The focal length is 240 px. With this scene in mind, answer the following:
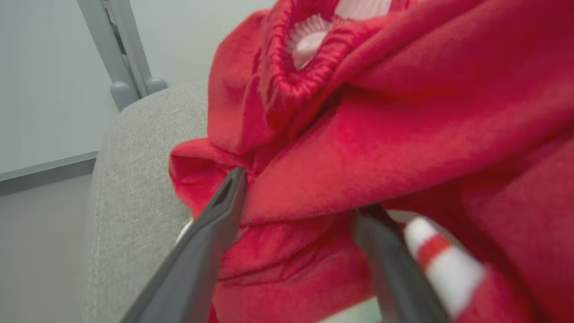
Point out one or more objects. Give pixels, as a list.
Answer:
- shorts (389,126)

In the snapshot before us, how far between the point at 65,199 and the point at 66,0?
46.8cm

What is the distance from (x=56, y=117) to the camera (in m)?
0.51

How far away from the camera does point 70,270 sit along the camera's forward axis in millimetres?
472

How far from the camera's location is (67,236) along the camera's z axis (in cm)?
52.4

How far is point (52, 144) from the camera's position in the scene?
53.3 centimetres

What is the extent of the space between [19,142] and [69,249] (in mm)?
262

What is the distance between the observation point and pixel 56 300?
0.43 meters

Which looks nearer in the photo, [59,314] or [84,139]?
[59,314]

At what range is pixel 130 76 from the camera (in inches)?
20.56

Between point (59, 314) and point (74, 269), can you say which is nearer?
point (59, 314)

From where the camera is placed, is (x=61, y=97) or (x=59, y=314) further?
(x=61, y=97)

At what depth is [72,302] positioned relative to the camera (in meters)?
0.43

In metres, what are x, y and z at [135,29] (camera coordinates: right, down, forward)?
(-0.300, -0.262, 0.474)

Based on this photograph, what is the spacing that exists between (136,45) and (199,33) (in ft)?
0.43

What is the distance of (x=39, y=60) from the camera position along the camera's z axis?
1.428 ft

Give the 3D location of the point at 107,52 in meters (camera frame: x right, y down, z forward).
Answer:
(-0.362, -0.220, 0.479)

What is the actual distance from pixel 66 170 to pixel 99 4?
0.41m
